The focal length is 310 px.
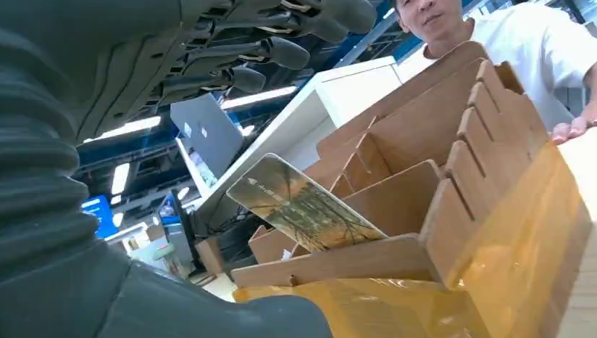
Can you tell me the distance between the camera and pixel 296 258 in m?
0.177

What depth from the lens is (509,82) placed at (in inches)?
7.67

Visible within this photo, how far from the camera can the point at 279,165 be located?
119 millimetres

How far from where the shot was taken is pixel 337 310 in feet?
0.519
